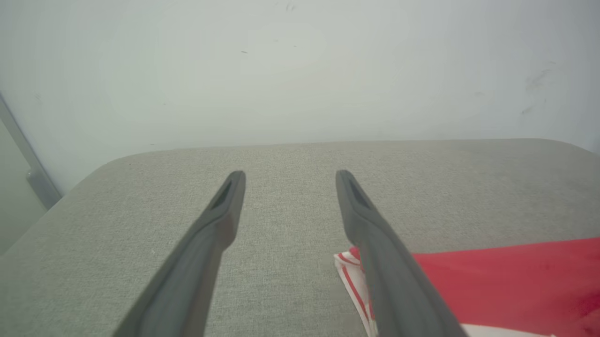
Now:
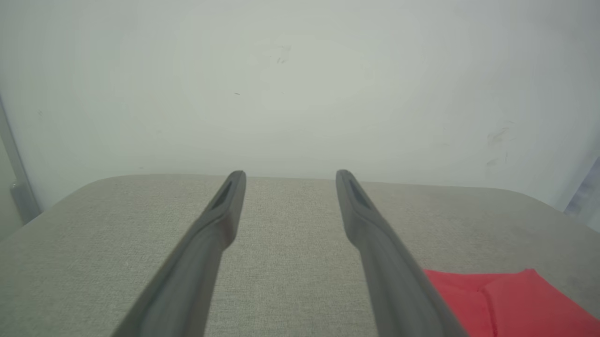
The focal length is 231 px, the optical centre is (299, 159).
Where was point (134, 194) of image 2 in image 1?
[150, 173]
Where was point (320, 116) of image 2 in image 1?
[339, 70]
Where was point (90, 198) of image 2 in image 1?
[105, 181]
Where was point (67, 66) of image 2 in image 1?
[55, 39]
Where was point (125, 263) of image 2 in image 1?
[151, 251]
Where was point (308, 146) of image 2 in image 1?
[327, 106]
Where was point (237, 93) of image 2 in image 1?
[244, 51]
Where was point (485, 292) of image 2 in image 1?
[551, 257]
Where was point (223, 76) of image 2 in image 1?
[226, 33]
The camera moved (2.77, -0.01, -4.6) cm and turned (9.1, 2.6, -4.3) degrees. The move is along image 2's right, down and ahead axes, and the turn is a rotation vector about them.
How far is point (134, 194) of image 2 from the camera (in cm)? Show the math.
In image 1: (150, 173)
Lens distortion: small
With the camera's turn undone = (150, 173) rotated by (-9.1, -2.6, 4.3) degrees = (130, 199)
Parallax in y = 199 - 194 = 5 px, too small to triangulate
Depth ~ 40.9 cm
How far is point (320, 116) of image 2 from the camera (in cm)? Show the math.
In image 1: (339, 70)
Lens distortion: small
With the camera's turn undone = (339, 70) rotated by (-9.1, -2.6, 4.3) degrees = (332, 113)
Parallax in x = 332 - 320 = 12 px
Pixels from centre = 332 - 299 = 33 px
Depth = (focal length * move right - pixels from centre * move ahead) / parallax = (231 * 2.77 - 33 * (-4.6)) / 12 = (639.87 - (-151.8)) / 12 = 791.67 / 12 = 66.0 cm
